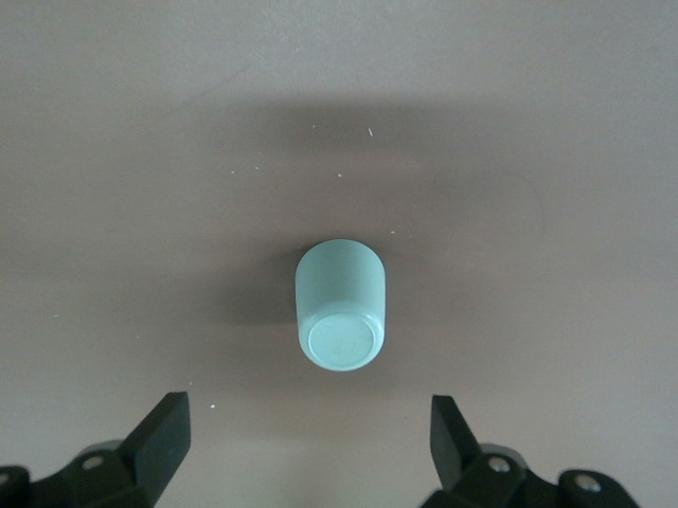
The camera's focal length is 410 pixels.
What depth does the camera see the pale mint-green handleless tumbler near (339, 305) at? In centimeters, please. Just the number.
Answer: 26.0
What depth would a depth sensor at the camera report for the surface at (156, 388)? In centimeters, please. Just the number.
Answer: 39.1
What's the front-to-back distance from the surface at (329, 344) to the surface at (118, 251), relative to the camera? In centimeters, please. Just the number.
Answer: 5.7
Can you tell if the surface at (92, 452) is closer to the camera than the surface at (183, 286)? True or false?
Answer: True
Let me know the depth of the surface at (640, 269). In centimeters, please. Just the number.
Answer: 34.5
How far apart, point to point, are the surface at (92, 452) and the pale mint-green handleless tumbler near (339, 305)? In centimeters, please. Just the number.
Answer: 16.1
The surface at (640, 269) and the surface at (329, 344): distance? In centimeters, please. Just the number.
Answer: 27.6
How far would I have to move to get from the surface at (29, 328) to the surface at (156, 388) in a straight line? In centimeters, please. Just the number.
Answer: 12.1
